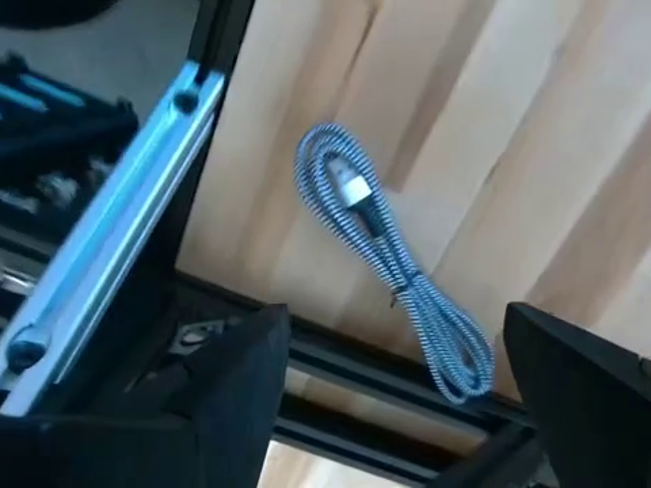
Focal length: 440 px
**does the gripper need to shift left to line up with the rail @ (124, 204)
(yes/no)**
yes

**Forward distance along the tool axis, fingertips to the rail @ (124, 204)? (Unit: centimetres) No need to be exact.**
The rail @ (124, 204) is 8 centimetres ahead.

